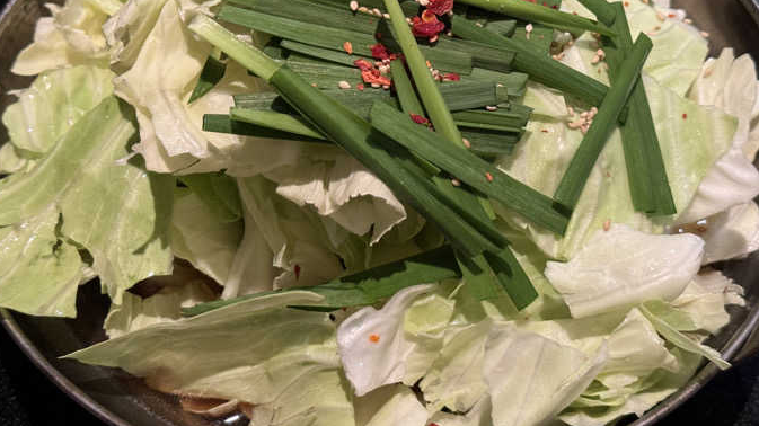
the chopped green onion at column 467, row 167 - width = 0.8 cm
the chopped green onion at column 467, row 167 long side = 6.1 cm
the green onion at column 364, row 282 actual length = 8.0 cm
the chopped green onion at column 467, row 167 depth estimate = 24.3 cm
